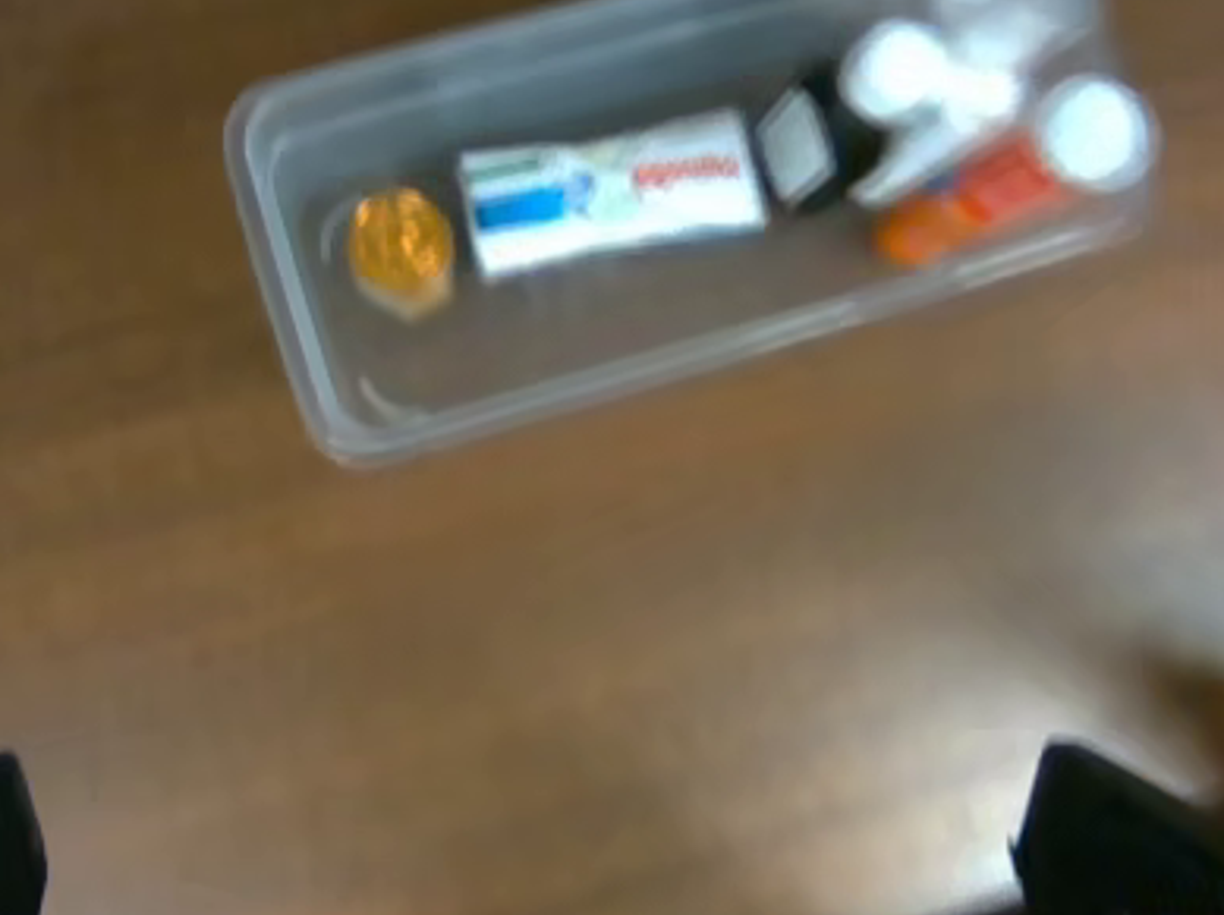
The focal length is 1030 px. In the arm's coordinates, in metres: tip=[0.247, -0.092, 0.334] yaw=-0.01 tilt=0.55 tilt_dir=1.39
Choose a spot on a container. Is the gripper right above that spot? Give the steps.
Container: pixel (549, 341)
Spot straight below the gripper: (459, 593)
Gap right in the picture: about 0.038 m
Gap up in the picture: about 0.110 m
Picture right, in the arm's axes = (cos(yaw), sin(yaw)) = (cos(-0.01), sin(-0.01)) = (1.000, -0.010)
Picture up, in the arm's axes = (-sin(yaw), cos(yaw)) = (0.010, 1.000)
Move = gap right * picture right + gap up * picture up = 0.038 * (1.000, -0.010) + 0.110 * (0.010, 1.000) = (0.039, 0.110) m
New position = tip + move = (0.247, -0.092) + (0.039, 0.110) = (0.286, 0.018) m
Length of the move = sqrt(0.039^2 + 0.110^2) = 0.117 m
Lined up (within 0.02 m)? 0.117 >= 0.02, so no
